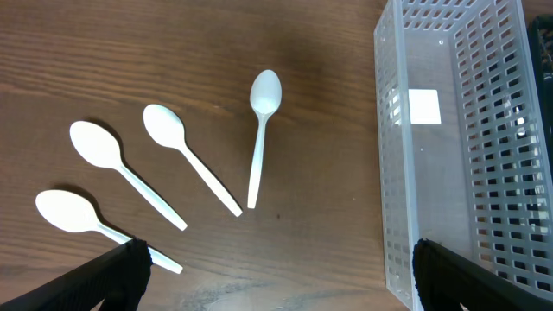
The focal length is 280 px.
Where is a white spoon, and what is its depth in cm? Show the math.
Position in the image: (164, 124)
Edges: (148, 105), (236, 215)
Apparent size = sqrt((236 - 148)**2 + (215 - 105)**2) = 141 px
Physical size ~ 16.6 cm
Depth = focal length * physical size / apparent size = 280 * 16.6 / 141 = 33.0 cm
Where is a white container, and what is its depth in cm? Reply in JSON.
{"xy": [467, 189], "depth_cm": 32.9}
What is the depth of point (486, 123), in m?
0.306
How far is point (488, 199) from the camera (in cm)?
30.3
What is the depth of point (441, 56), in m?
0.361
